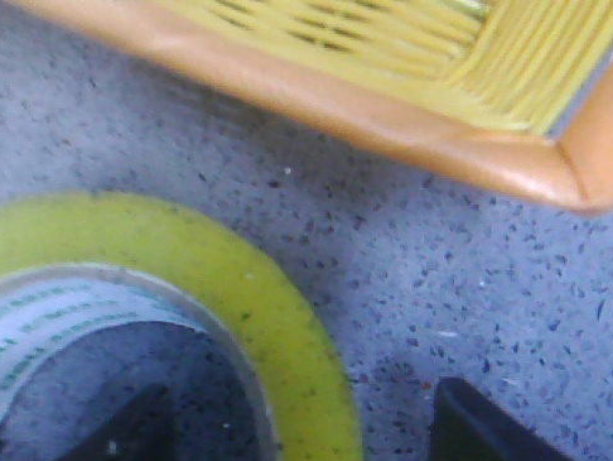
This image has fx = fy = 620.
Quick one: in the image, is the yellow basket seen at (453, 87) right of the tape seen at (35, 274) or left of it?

right

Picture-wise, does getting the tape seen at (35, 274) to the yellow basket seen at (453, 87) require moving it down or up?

up

